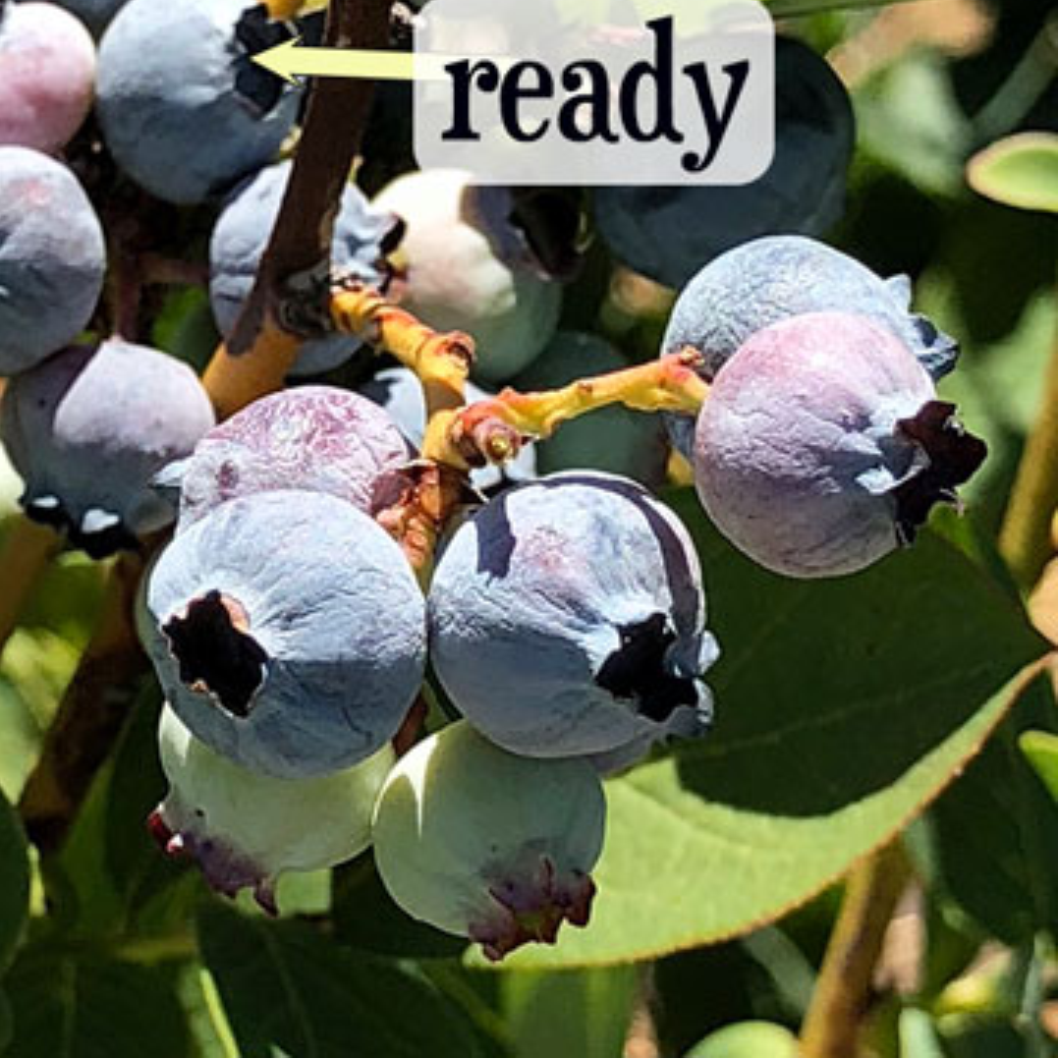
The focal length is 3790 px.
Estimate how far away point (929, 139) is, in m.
0.326
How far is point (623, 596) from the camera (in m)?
0.197
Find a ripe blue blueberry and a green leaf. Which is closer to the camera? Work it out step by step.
Ripe blue blueberry: pixel (826, 446), depth ≈ 19.6 cm
Green leaf: pixel (800, 744), depth ≈ 24.4 cm
Compare the depths: 19.6 < 24.4
Closer: ripe blue blueberry
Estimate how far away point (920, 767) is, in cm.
24.0
